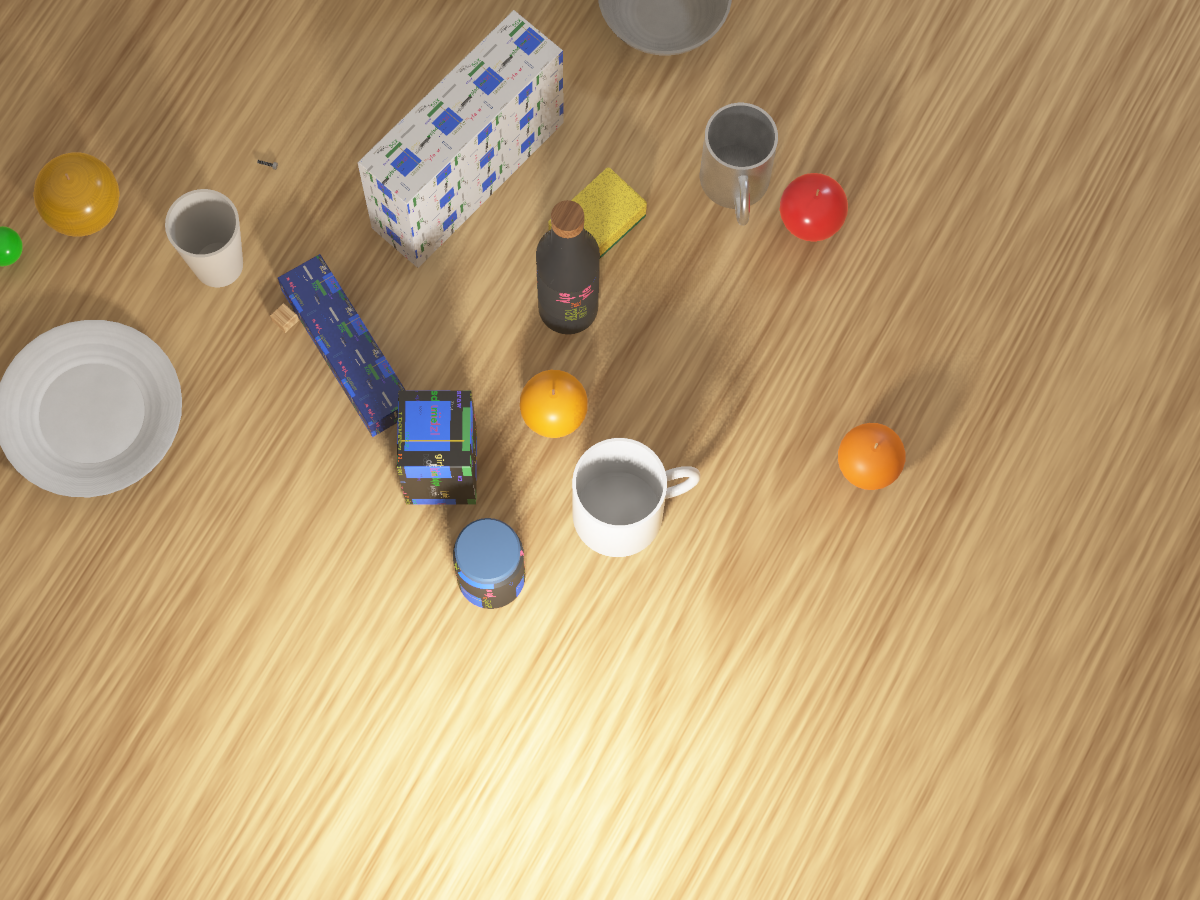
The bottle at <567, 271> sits 7 ft from the camera.
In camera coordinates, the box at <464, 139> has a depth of 7 ft.
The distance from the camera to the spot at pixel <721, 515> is 7 ft.
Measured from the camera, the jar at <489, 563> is 7 ft away.
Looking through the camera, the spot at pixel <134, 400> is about 7 ft away.
